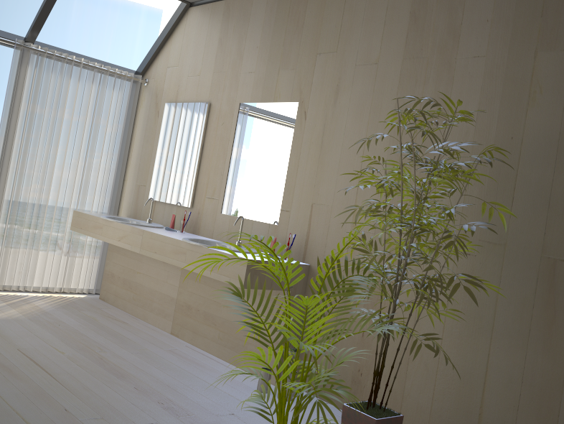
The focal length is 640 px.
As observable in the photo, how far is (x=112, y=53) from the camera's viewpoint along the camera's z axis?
50.5ft

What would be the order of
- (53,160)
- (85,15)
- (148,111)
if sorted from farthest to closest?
(85,15) > (148,111) > (53,160)

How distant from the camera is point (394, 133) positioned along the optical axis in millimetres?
3760

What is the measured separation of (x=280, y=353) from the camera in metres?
2.34

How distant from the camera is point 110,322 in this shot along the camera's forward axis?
4959mm

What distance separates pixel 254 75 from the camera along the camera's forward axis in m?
4.77

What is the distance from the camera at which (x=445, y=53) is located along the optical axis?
3563 mm

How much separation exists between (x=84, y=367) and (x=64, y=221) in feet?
7.14

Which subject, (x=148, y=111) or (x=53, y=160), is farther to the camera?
(x=148, y=111)

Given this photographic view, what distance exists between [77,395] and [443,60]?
2.65 metres

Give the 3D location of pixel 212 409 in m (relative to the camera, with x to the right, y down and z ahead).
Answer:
(-0.37, 1.04, 3.40)

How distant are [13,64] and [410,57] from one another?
327cm

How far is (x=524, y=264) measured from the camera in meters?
3.12

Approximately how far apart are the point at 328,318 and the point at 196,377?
176 cm

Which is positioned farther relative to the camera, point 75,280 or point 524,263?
point 75,280

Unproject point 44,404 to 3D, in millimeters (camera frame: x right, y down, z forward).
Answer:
(-1124, 911, 3017)

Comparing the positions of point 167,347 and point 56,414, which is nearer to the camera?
point 56,414

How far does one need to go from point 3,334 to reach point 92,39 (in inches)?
493

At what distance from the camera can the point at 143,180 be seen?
226 inches

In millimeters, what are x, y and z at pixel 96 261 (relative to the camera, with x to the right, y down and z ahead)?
(-1714, 453, 5834)

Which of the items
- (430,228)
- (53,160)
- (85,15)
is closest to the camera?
(430,228)

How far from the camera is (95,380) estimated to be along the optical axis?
11.5 ft

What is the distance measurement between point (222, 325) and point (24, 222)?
2.06m
